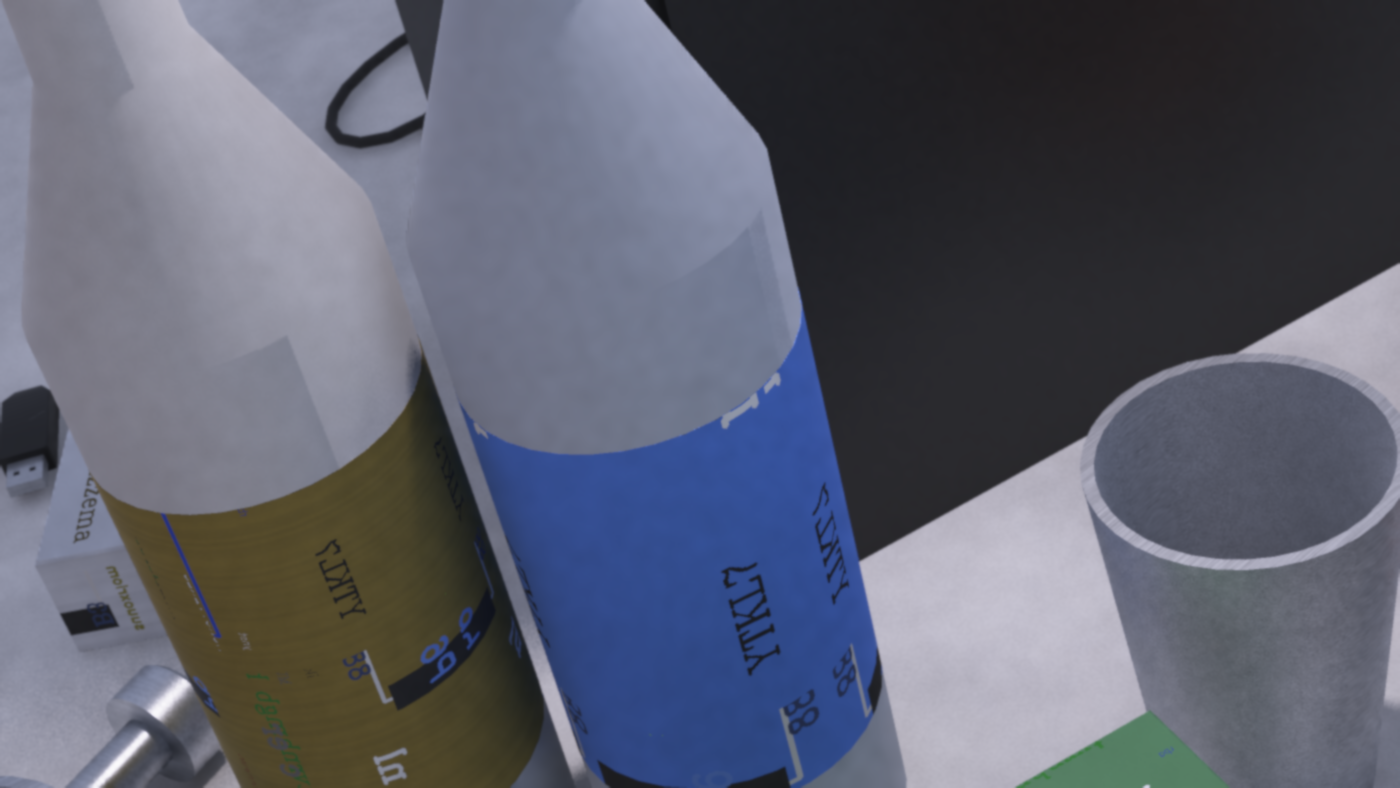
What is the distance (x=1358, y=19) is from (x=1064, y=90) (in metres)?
0.098

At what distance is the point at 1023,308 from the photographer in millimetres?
650

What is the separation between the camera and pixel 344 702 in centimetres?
53.2

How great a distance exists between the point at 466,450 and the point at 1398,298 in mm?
281

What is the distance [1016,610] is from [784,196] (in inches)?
5.21

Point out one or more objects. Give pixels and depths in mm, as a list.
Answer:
- cup (1260, 627): 505 mm

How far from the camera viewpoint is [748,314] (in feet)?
1.579

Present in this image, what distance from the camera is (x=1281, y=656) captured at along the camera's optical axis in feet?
1.677

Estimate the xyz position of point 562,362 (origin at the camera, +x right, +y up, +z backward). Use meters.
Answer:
(-0.027, 0.006, -0.471)

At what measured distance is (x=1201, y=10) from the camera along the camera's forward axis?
629 millimetres

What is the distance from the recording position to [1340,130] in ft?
2.223

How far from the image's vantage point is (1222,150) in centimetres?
65.8

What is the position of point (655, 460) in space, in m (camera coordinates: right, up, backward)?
(-0.009, -0.013, -0.487)

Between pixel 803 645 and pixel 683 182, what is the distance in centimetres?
12.1

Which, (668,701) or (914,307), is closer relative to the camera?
(668,701)

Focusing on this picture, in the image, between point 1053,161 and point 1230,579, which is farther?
point 1053,161

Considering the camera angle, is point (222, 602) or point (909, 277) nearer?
point (222, 602)

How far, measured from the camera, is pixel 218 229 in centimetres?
46.9
